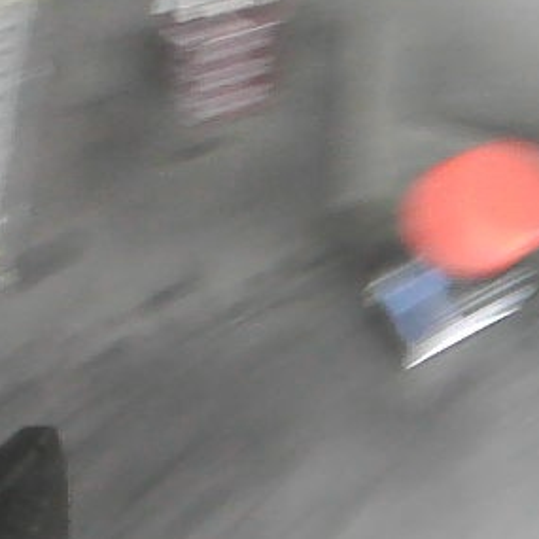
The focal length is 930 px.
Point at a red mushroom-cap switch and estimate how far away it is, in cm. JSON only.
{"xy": [492, 203], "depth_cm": 27.6}
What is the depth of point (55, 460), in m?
0.111
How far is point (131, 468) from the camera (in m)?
0.308
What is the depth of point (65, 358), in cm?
32.4
